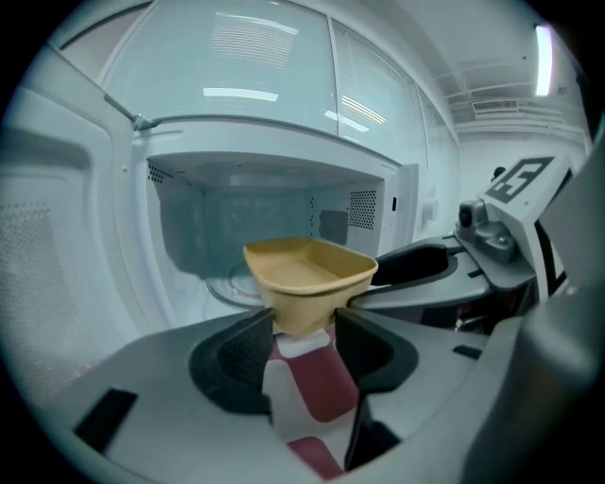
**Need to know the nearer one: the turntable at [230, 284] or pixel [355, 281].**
pixel [355, 281]

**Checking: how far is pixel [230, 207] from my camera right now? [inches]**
12.8

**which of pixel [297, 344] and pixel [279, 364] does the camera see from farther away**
pixel [297, 344]

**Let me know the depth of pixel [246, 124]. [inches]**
3.7

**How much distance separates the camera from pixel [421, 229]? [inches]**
8.3

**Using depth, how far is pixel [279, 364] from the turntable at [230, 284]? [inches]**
6.1

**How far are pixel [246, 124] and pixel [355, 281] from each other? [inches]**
6.0

